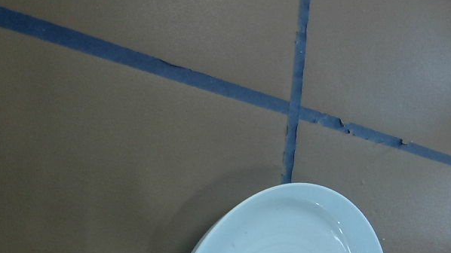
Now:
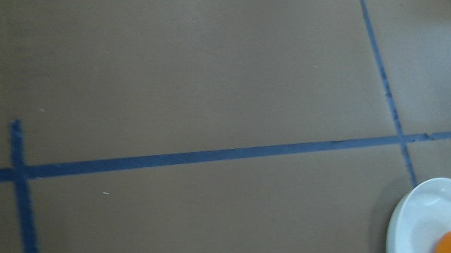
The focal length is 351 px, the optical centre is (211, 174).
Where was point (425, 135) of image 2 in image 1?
[338, 121]
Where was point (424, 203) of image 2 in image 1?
[290, 220]
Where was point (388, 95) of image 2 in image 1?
[300, 35]
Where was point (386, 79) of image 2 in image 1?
[307, 11]
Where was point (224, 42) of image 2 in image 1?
out of view
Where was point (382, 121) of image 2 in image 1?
[272, 69]
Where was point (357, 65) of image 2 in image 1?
out of view
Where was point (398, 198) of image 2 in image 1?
[248, 197]
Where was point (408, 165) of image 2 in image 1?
[288, 153]
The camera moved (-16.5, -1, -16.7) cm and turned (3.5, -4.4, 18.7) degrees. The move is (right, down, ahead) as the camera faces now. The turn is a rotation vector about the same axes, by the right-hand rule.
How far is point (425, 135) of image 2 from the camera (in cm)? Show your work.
In image 1: (338, 121)
Lens distortion: small
Without the rotation = (338, 121) rotated by (-3.5, 4.4, -18.7) degrees = (346, 98)
Disparity in x = 346 - 425 = -79 px
Pixels from centre = 346 - 211 = 135 px
Depth = (focal length · move right - pixels from centre · move ahead) / disparity = (351 · (-16.5) - 135 · (-16.7)) / (-79) = (-5791.5 - (-2254.5)) / (-79) = -3537 / (-79) = 44.8 cm
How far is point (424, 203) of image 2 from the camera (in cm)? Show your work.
In image 1: (290, 220)
Lens distortion: small
Without the rotation = (290, 220) rotated by (-3.5, 4.4, -18.7) degrees = (334, 210)
Disparity in x = 334 - 424 = -90 px
Pixels from centre = 334 - 211 = 123 px
Depth = (focal length · move right - pixels from centre · move ahead) / disparity = (351 · (-16.5) - 123 · (-16.7)) / (-90) = (-5791.5 - (-2054.1)) / (-90) = -3737.4 / (-90) = 41.5 cm
